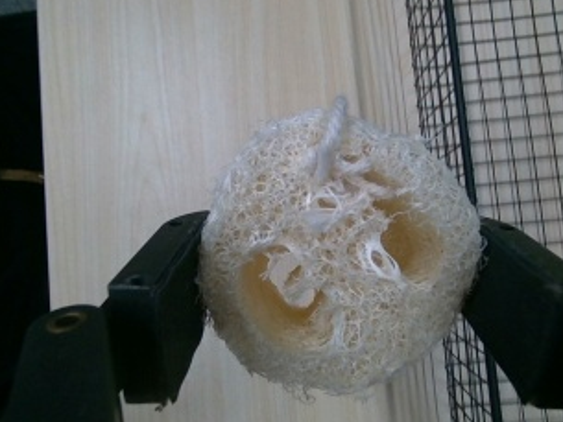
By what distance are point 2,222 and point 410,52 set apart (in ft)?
1.194

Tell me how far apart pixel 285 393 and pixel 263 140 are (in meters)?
0.214

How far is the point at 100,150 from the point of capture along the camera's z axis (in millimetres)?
263

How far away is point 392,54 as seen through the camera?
0.827ft

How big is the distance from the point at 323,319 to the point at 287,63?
0.217 meters

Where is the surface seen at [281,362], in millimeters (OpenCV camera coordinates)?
(0, 28, 73)

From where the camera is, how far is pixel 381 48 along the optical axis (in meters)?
0.253

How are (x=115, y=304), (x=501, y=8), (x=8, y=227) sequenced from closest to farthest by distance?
(x=115, y=304) < (x=501, y=8) < (x=8, y=227)

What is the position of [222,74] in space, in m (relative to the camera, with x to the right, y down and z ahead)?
(-0.038, -0.089, 0.260)

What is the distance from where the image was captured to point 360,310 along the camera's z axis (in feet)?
0.231

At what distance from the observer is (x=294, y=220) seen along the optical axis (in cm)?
6.9

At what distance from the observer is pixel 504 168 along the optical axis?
0.241 metres

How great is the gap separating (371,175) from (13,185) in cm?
39.9

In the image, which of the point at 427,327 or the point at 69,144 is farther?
the point at 69,144

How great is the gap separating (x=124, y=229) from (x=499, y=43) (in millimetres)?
265

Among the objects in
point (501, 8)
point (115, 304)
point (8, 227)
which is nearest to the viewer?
point (115, 304)

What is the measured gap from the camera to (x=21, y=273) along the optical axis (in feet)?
1.175

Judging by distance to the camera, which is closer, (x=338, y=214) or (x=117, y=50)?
(x=338, y=214)

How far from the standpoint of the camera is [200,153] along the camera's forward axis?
0.258 meters

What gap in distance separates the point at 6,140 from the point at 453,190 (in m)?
0.419

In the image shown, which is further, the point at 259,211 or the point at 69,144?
the point at 69,144

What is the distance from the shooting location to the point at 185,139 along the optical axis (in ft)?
0.850

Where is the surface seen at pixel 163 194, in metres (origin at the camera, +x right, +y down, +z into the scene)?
(-0.075, -0.011, 0.258)
